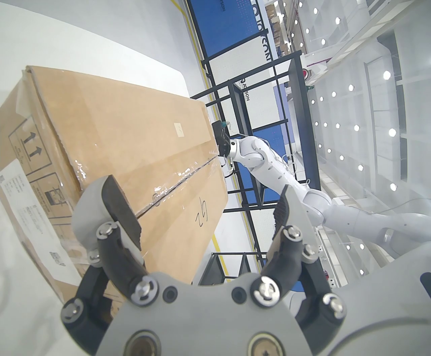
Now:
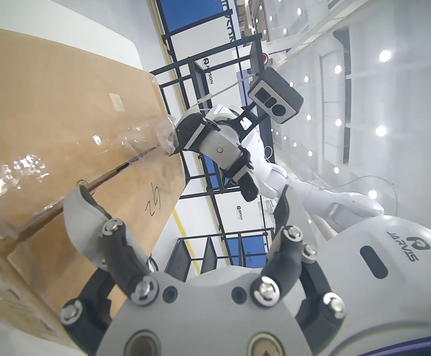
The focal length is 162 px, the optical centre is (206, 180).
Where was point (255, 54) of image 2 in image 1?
[295, 70]
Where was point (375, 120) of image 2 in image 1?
out of view
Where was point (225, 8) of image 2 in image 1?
[260, 27]
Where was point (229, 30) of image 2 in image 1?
[265, 47]
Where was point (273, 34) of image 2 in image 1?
[311, 46]
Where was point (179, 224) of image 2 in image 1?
[214, 239]
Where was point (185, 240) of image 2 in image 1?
[219, 256]
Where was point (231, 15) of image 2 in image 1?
[267, 34]
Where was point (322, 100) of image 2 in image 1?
[371, 109]
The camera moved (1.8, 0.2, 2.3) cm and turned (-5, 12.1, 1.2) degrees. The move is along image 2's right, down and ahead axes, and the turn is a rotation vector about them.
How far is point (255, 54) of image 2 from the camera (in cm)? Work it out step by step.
Match in image 1: (295, 70)
Lens distortion: too large to triangulate
Depth by eye ≈ 76.1 cm
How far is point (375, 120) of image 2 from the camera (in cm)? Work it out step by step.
Match in image 1: out of view, so can't triangulate
Depth by eye ≈ 341.5 cm
